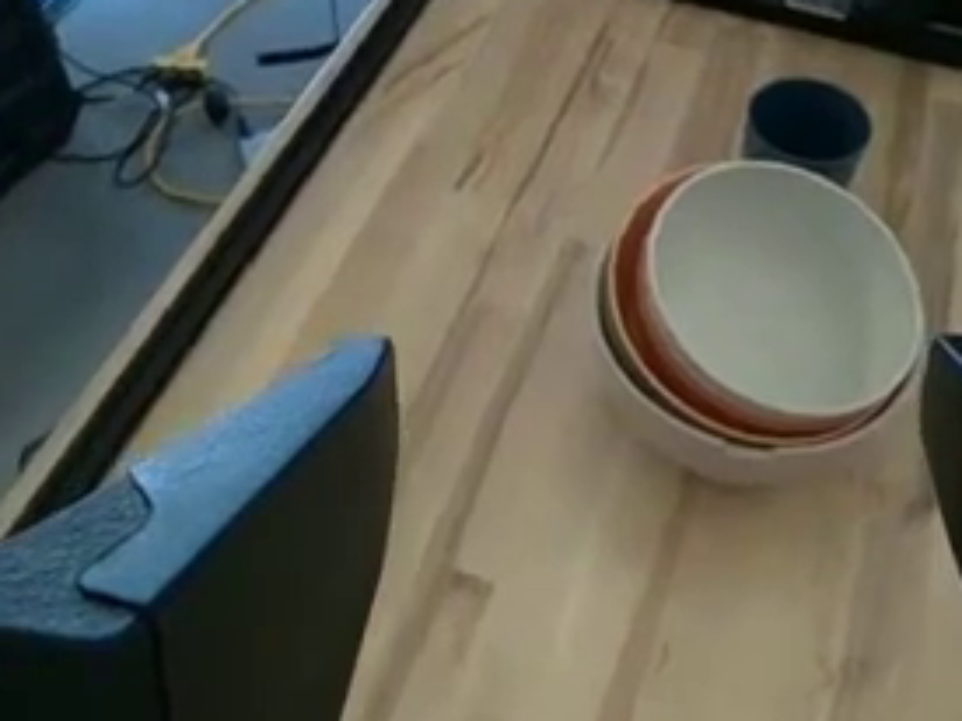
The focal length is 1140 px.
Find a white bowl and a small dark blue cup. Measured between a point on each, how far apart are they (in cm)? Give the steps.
White bowl: at (785, 292), depth ≈ 62.8 cm
Small dark blue cup: at (806, 127), depth ≈ 74.1 cm
Difference in the image plane ≈ 10.6 cm
Depth difference = 74.1 − 62.8 = 11.3 cm
Distance = √(difference in the image plane² + depth difference²) = √(10.6² + 11.3²) = 15.5 cm
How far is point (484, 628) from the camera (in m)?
0.594
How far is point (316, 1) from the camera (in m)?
2.280
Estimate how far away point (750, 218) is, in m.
0.634
